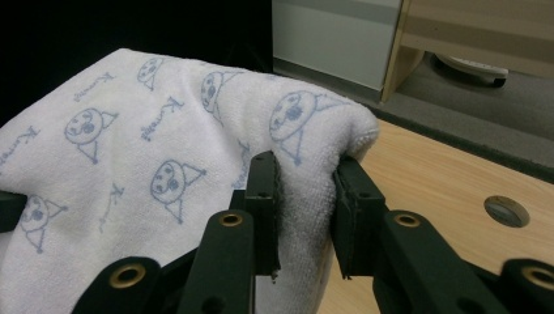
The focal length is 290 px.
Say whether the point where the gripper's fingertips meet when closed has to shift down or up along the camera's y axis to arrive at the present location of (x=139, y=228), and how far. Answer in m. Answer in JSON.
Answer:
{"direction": "down", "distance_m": 0.025}

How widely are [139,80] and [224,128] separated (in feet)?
0.242

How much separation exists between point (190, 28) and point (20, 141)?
118.7 centimetres

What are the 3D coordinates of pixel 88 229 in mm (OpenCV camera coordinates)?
(-89, 35, 134)

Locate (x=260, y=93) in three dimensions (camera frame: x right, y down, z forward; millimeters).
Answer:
(-7, -26, 119)

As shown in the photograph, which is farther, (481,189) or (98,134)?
(481,189)

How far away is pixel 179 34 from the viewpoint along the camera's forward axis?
3.804ft

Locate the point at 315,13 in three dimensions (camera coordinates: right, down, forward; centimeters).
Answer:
(19.6, -71.7, 142.1)

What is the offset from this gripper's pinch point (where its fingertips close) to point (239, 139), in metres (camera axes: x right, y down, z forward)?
(-0.024, -0.014, 0.007)

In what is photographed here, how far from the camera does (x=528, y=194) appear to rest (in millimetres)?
383

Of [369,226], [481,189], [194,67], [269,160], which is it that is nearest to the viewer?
[369,226]

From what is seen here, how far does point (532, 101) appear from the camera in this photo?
1.432m

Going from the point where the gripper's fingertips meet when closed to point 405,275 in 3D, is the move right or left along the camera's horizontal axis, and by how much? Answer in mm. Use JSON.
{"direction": "right", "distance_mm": 18}

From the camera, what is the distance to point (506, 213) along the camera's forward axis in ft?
1.193

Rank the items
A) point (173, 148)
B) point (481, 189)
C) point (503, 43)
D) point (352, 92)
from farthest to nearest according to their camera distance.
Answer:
point (352, 92) > point (503, 43) > point (481, 189) > point (173, 148)

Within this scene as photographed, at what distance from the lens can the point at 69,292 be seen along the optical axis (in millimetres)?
124

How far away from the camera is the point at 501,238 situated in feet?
1.116

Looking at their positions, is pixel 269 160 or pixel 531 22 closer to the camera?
pixel 269 160

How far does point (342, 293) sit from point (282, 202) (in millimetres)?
259

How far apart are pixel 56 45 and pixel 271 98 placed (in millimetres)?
1031

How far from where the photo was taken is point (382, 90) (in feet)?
4.793

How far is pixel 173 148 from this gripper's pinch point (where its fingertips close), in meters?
0.058

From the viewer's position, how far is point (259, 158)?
0.097 meters

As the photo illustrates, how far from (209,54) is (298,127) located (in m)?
1.363

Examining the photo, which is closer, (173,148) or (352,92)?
(173,148)

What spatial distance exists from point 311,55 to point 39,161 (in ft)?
5.257

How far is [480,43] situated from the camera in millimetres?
1087
